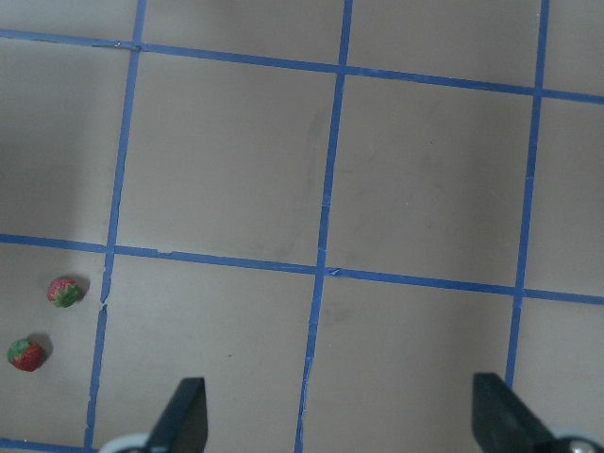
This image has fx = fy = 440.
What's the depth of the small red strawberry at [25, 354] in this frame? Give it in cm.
approx. 47.6 cm

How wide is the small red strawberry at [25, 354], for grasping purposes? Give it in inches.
approx. 1.4 in

